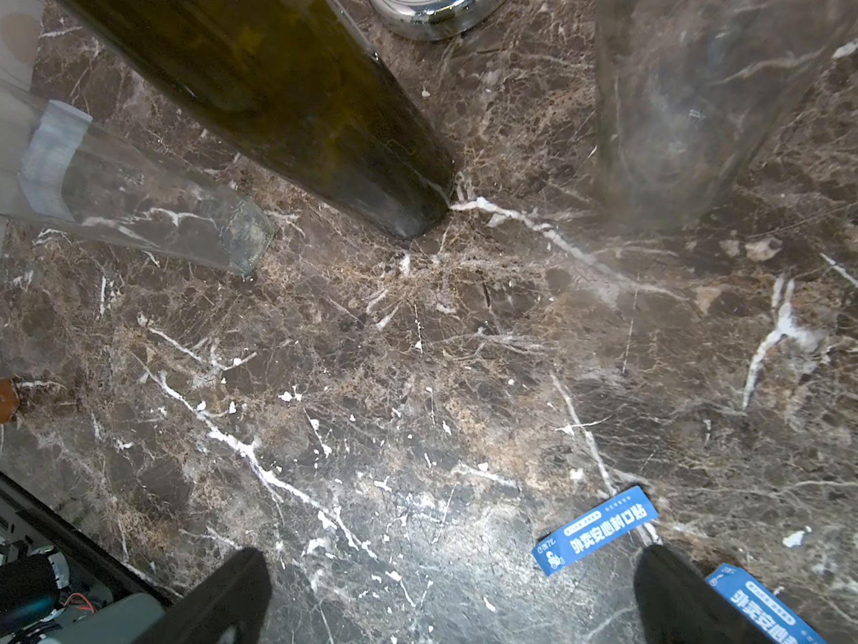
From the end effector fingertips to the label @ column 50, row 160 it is 296 mm.
